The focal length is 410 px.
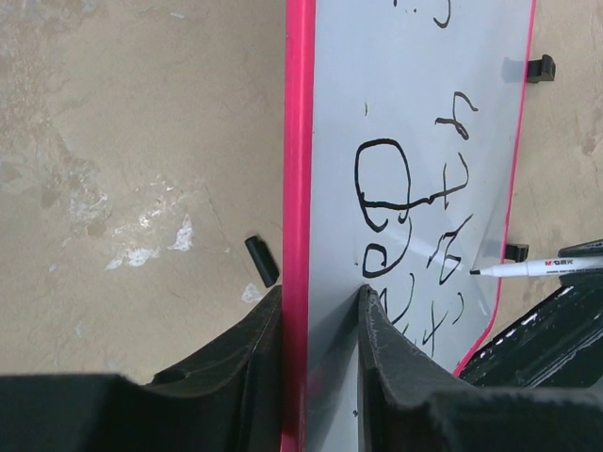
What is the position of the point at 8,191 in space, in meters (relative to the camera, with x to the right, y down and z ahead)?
(-0.206, -0.024, 0.308)

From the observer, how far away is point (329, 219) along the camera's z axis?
0.127 metres

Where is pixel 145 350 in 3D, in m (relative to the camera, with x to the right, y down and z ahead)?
(-0.125, 0.101, 0.340)

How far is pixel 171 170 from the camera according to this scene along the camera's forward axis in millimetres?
315

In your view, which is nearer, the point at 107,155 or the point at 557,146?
the point at 107,155

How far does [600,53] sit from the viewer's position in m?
0.328

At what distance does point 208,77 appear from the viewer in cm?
30.4

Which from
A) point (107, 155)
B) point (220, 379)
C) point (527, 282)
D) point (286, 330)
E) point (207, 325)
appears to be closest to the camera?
point (220, 379)

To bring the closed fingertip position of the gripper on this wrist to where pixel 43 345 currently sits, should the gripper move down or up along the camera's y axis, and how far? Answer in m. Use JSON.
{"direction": "down", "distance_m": 0.066}

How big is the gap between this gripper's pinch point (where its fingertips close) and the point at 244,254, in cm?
19.1

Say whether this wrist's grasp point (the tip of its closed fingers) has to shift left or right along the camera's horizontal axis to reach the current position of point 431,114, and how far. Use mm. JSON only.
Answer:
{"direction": "right", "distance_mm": 50}

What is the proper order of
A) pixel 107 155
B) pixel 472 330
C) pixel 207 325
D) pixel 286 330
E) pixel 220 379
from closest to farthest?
pixel 220 379
pixel 286 330
pixel 472 330
pixel 107 155
pixel 207 325

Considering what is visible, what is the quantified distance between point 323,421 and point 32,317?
0.282 metres

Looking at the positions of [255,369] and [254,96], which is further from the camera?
[254,96]

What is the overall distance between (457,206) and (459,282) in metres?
0.052

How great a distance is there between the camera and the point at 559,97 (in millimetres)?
332

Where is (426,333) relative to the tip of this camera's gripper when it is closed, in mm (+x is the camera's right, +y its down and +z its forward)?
(57, 31, 56)

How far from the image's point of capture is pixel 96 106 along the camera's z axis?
302 mm

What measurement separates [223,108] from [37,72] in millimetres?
124

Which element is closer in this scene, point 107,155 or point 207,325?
point 107,155

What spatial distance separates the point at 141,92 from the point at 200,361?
0.268 meters

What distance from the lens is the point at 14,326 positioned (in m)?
0.327

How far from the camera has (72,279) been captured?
32.3 cm

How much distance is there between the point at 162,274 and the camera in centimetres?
32.9

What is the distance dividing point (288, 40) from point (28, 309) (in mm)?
315

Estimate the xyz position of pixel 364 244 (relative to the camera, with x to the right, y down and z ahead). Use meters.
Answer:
(0.023, 0.007, 0.145)

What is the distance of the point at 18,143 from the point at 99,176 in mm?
55
